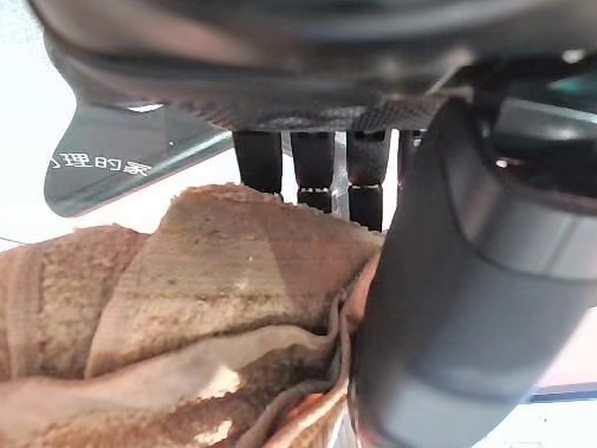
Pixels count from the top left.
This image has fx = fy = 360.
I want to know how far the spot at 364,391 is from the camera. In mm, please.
It's 83mm away.

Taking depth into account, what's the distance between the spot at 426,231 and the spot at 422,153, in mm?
My estimate is 14mm.

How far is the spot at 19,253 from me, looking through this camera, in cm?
Depth: 10.5cm.

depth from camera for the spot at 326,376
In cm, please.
Close to 8.9cm.

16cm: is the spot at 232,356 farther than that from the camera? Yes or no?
No.

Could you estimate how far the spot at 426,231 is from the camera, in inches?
The camera is 2.4in from the spot at 426,231.

